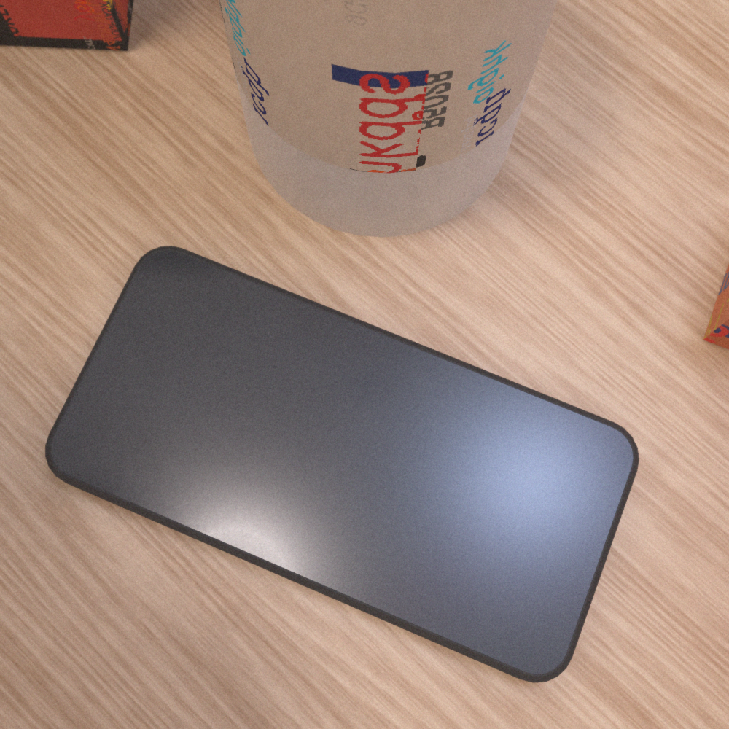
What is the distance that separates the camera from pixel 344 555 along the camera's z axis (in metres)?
0.24

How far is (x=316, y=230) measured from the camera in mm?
269

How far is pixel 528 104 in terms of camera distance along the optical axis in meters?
0.28

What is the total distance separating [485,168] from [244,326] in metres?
0.07

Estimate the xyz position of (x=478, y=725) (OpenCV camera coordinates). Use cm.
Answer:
(2.8, 8.8, 23.7)

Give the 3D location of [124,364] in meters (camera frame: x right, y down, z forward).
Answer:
(-0.062, 0.000, 0.250)

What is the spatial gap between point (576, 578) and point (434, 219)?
10.1cm

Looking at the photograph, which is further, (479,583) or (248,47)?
(479,583)

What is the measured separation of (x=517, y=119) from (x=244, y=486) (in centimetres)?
11.7

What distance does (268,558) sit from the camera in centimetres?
23.8

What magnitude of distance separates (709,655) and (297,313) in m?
0.13

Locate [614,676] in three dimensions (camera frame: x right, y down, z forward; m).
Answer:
(0.061, 0.077, 0.240)

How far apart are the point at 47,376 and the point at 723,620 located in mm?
184

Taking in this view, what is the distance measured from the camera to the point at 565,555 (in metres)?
0.24

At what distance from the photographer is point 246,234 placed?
0.881ft

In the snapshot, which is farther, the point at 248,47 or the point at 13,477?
the point at 13,477

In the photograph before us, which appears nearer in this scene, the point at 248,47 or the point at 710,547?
the point at 248,47

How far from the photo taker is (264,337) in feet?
0.83

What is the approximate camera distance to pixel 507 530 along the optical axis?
0.24 meters

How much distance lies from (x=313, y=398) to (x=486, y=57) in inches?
3.82

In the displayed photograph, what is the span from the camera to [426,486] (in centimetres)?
24.3
